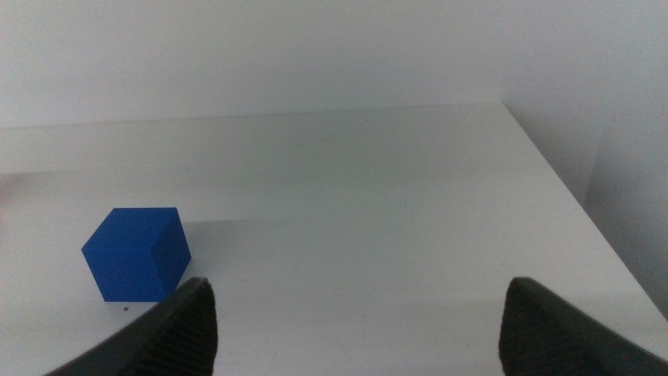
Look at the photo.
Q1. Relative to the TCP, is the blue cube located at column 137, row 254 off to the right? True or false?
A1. False.

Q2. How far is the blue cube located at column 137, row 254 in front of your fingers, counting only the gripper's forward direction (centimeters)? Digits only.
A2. 18.0

